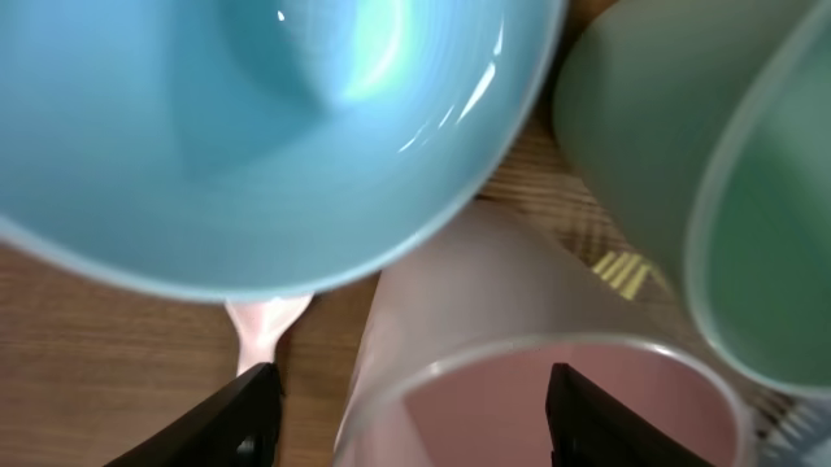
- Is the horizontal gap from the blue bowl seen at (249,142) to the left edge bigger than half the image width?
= no
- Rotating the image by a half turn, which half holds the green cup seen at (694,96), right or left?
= left
